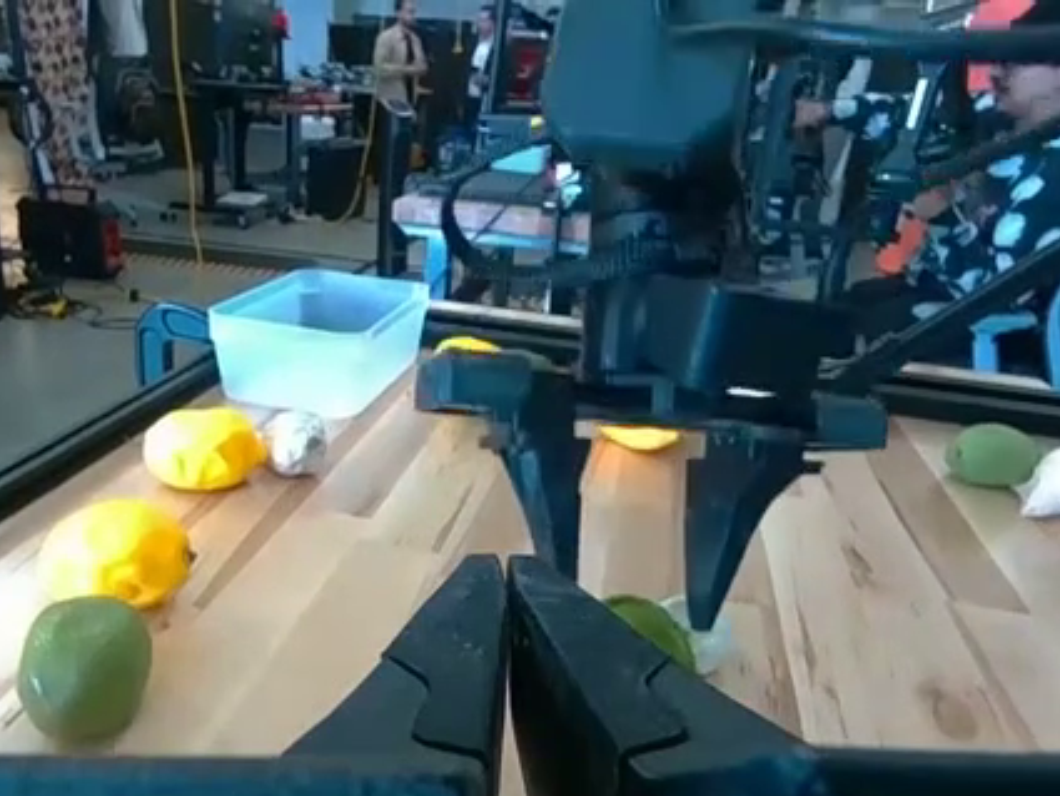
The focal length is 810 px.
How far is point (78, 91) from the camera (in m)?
4.477
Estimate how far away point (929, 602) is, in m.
0.422
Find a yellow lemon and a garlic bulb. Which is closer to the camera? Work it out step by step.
Yellow lemon: pixel (118, 552), depth ≈ 34.8 cm
Garlic bulb: pixel (295, 432), depth ≈ 49.3 cm
Compare the depths: 34.8 < 49.3
Closer to the camera: yellow lemon
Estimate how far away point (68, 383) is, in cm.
297.9
